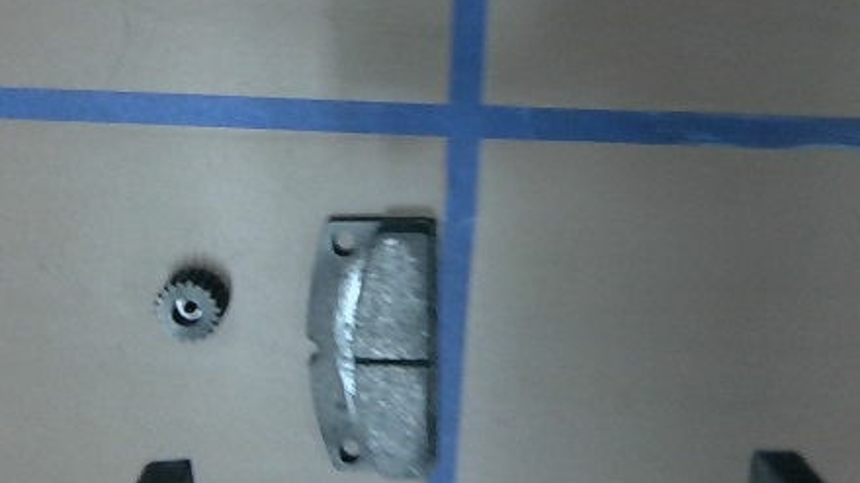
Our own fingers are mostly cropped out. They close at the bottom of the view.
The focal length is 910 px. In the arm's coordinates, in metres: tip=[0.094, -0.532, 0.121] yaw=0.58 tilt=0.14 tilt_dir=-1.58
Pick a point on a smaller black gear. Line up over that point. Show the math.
Smaller black gear: at (192, 302)
Spot straight below the gripper: (469, 248)
Error right in the image ≈ -0.087 m
Error up in the image ≈ -0.018 m
Image right, in the arm's axes = (cos(yaw), sin(yaw)) = (cos(0.58), sin(0.58)) = (0.836, 0.548)
Image up, in the arm's axes = (-sin(yaw), cos(yaw)) = (-0.548, 0.836)
Move = error right × image right + error up × image up = -0.087 × (0.836, 0.548) + (-0.018) × (-0.548, 0.836) = (-0.063, -0.063) m
Target = tip + move = (0.094, -0.532) + (-0.063, -0.063) = (0.031, -0.595) m
Length of the move = √((-0.063)² + (-0.063)²) = 0.089 m
Lined up before the move (within 0.02 m)? 0.089 ≥ 0.02, so no
